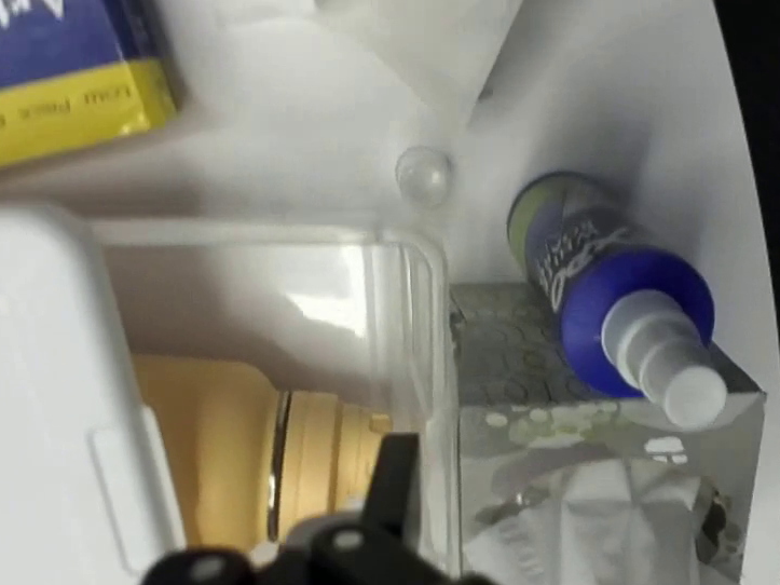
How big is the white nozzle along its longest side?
4.6 cm.
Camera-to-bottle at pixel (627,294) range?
24.5 cm.
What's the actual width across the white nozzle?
2.3 cm.
